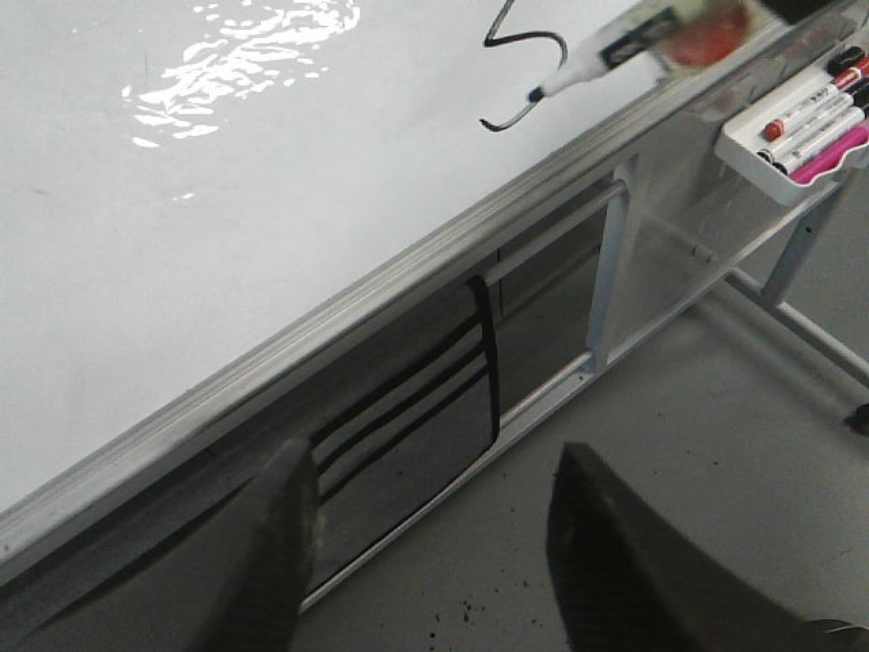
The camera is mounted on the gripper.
> To move the whiteboard @ x=219, y=162 farther from the middle of the picture, which way would it have to go, left or right?
A. right B. left
B.
> Which half of the photo would you search to find the part of the whiteboard @ x=219, y=162, right or left?
A. right B. left
B.
